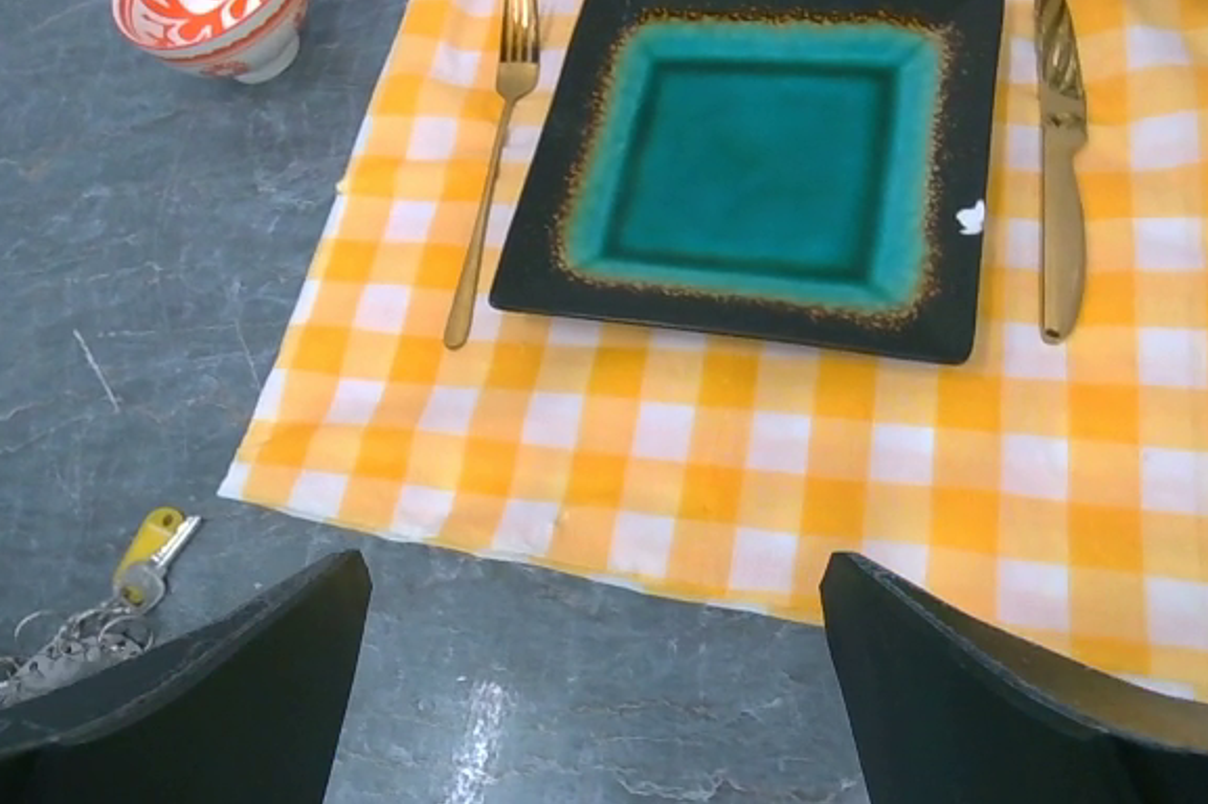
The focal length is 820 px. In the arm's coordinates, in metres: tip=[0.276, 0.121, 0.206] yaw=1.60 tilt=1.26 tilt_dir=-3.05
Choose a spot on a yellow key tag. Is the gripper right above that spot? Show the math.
Yellow key tag: pixel (158, 530)
Spot straight below the gripper: (699, 685)
Gap right in the picture ≈ -0.259 m
Gap up in the picture ≈ 0.081 m
Picture right, in the arm's axes = (cos(yaw), sin(yaw)) = (cos(1.60), sin(1.60)) = (-0.029, 1.000)
Picture up, in the arm's axes = (-sin(yaw), cos(yaw)) = (-1.000, -0.029)
Move = gap right · picture right + gap up · picture up = -0.259 · (-0.029, 1.000) + 0.081 · (-1.000, -0.029) = (-0.073, -0.261) m
Goal = tip + move = (0.276, 0.121) + (-0.073, -0.261) = (0.203, -0.140) m
Length of the move = √((-0.073)² + (-0.261)²) = 0.271 m
Lined up (within 0.02 m)? 0.271 ≥ 0.02, so no
